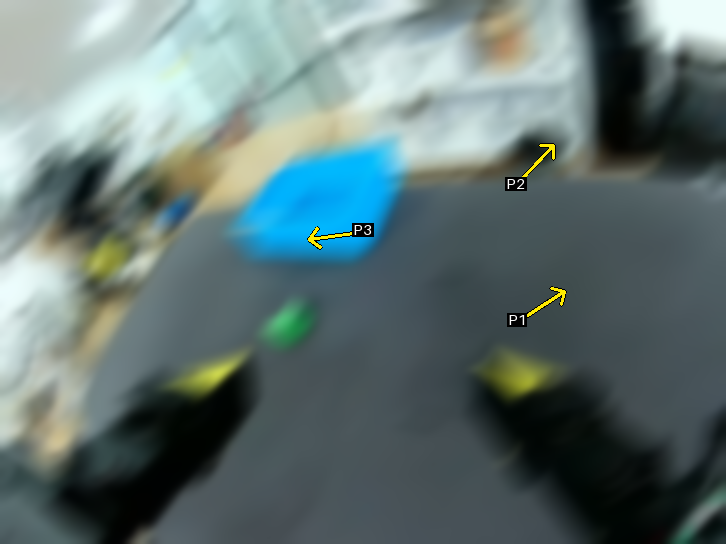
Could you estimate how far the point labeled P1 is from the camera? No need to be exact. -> 26 cm
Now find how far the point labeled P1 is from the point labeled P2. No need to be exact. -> 119 cm
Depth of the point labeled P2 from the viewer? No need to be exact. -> 111 cm
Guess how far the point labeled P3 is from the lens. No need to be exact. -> 43 cm
